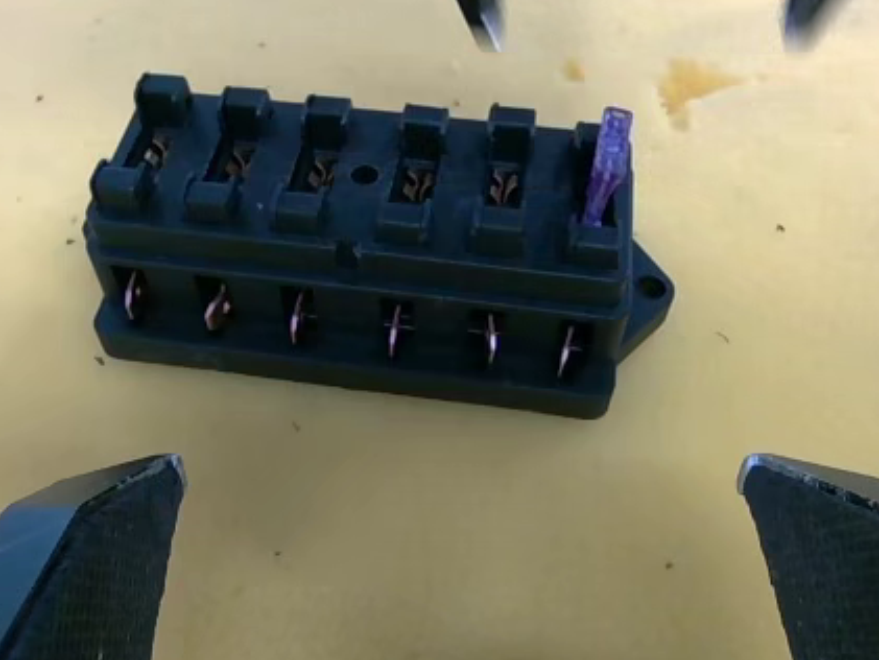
Set the gripper width for the black fuse box: how wide is it? (in cm) No need to be exact. Return JSON.

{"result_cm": 5}

The black fuse box length? (in cm) No need to be exact. Return JSON.

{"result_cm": 10}

